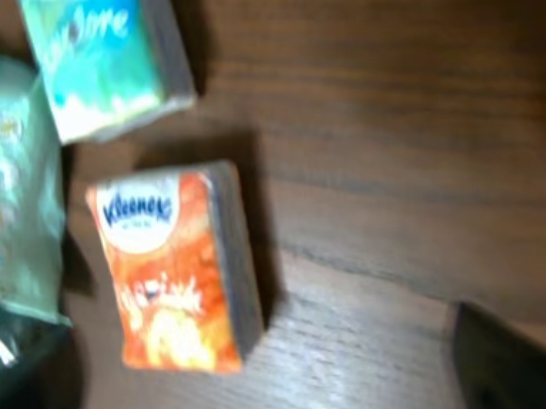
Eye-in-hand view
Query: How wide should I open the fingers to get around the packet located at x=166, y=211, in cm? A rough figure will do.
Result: 5cm
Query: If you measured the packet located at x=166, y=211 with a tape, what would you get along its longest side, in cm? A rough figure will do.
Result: 7cm
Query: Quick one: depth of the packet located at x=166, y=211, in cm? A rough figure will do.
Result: 16cm
